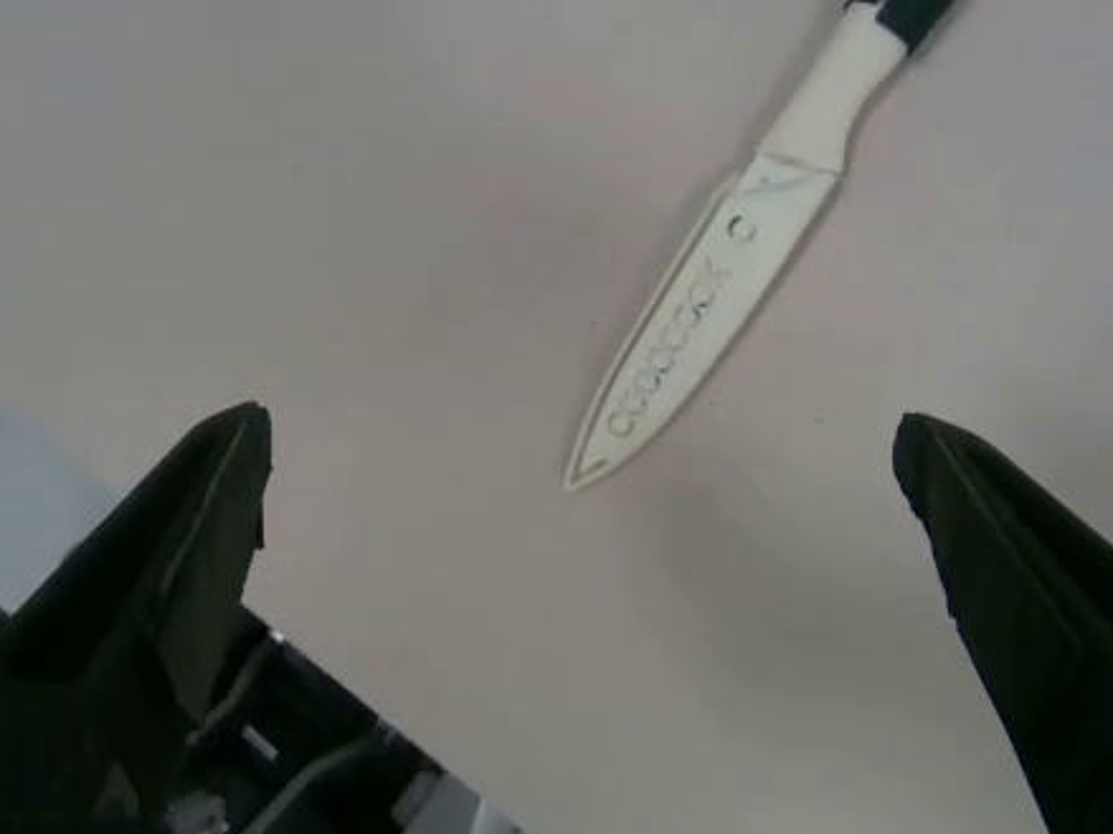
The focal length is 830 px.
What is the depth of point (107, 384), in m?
0.278
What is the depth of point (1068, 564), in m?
0.092
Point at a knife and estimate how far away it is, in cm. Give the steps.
Position in the image: (769, 201)
Edge pixels: (706, 209), (784, 261)
Size in pixels = √((784 - 706)² + (261 - 209)²) = 94 px
Actual size ≈ 2.8 cm
Distance = focal length · actual size / size in pixels = 830 · 2.8 / 94 = 24.7 cm
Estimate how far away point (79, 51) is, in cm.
28.4
